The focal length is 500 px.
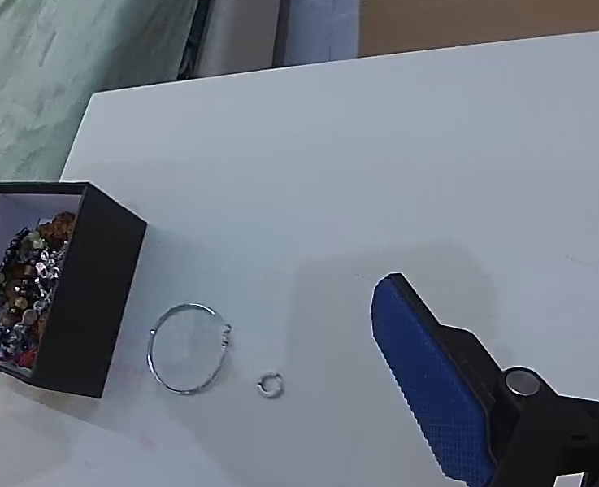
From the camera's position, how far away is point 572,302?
20.8 cm

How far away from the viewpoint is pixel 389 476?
0.696 feet

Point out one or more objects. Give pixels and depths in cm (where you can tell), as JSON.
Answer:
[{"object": "black open box", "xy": [93, 274], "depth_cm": 26.4}, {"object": "white table", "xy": [466, 177], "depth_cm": 24.8}, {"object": "green blanket", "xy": [36, 14], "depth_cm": 47.8}, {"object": "thin silver bangle", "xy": [190, 346]}, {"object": "small silver ring", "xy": [270, 384]}]

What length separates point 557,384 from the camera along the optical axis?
7.85 inches

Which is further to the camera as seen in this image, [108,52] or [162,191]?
[108,52]

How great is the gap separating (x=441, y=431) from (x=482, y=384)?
0.041ft

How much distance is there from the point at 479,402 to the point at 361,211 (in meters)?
0.19

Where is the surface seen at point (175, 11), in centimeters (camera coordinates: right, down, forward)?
(-13.6, -26.4, 51.5)

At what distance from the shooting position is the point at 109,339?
279 millimetres

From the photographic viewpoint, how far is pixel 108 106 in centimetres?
36.3

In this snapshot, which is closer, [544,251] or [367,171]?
[544,251]

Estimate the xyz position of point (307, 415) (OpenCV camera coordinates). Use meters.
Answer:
(0.007, 0.084, 0.236)

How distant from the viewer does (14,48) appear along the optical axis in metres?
0.47

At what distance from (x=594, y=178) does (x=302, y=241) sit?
0.521 ft

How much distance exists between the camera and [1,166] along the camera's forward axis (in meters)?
0.39

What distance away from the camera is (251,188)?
292 millimetres

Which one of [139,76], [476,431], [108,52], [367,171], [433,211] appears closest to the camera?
[476,431]

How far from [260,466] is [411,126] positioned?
194mm
